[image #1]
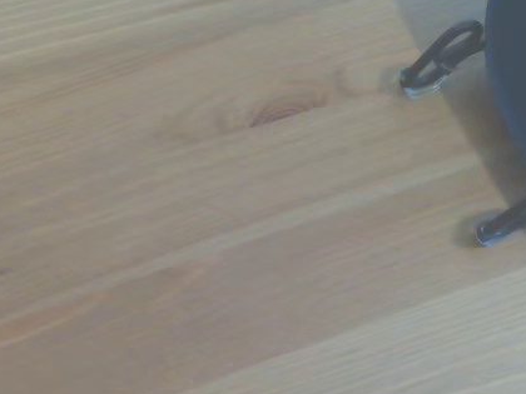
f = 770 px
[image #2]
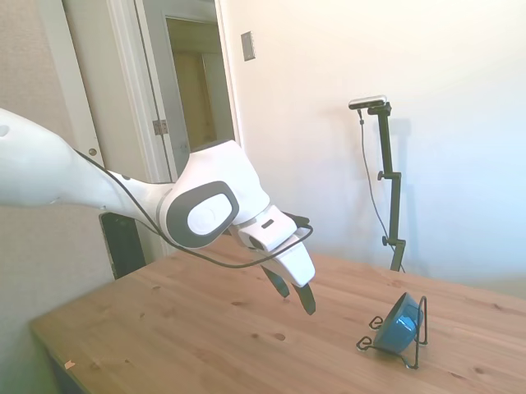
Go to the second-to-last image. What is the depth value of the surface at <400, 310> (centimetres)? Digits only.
30.5
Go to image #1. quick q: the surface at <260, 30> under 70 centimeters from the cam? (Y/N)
Y
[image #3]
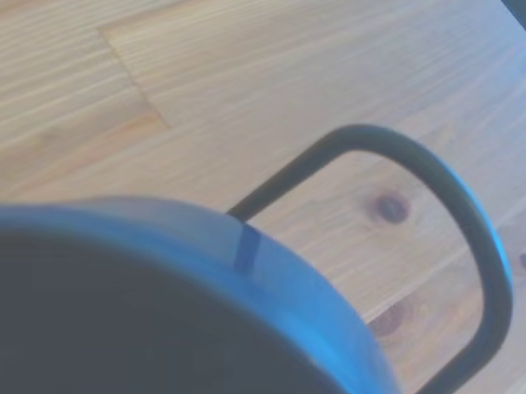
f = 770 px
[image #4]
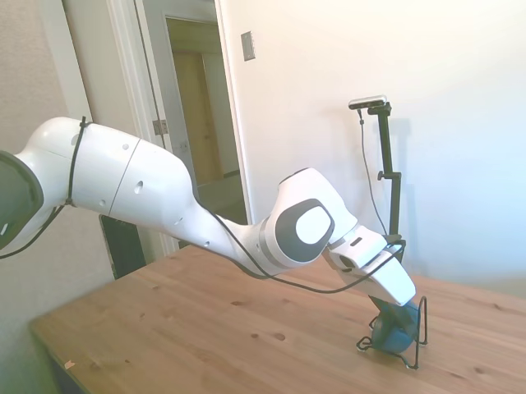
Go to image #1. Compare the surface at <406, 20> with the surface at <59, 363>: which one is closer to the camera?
surface at <59, 363>
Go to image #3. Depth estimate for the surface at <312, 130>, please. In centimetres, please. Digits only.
29.0
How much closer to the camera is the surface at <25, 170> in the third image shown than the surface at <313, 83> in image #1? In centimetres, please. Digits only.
9.0
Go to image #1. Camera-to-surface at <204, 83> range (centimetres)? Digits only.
33.7
